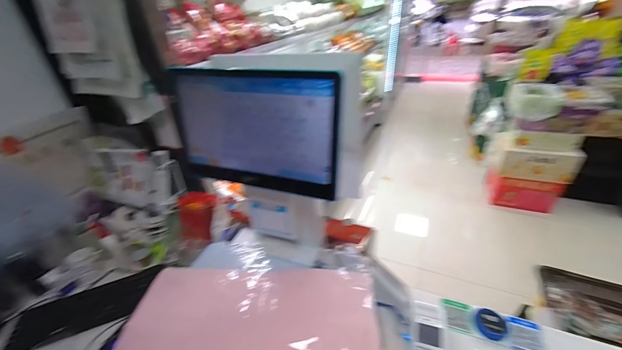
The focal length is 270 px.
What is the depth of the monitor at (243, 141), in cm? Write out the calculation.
Edge pixels: (175, 116), (339, 116)
Real span ≈ 30.0 cm
Span in pixels = 339 - 175 = 164 px
Depth = focal length * real span / span in pixels = 270 * 30.0 / 164 = 49.4 cm
